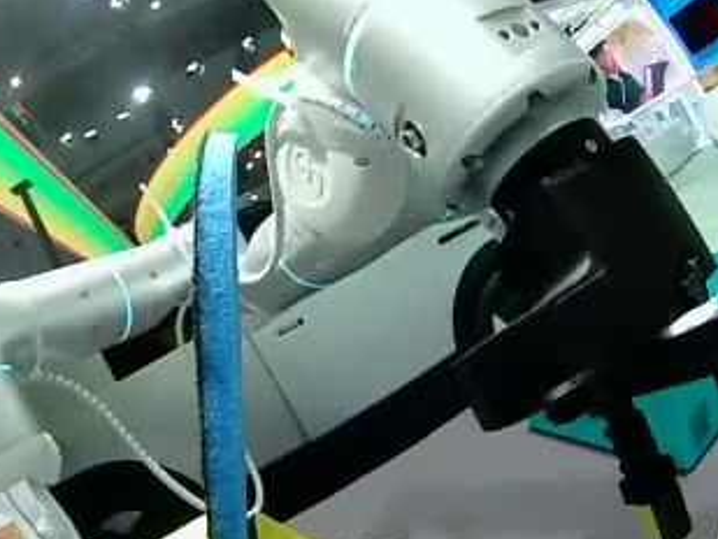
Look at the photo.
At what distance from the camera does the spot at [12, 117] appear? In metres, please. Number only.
5.082

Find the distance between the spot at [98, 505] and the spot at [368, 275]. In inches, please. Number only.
77.3

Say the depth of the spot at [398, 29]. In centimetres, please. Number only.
19.5

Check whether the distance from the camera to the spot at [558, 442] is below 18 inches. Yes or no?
no

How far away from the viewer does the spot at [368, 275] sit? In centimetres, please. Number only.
275.8

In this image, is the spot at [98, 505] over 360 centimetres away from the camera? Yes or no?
no

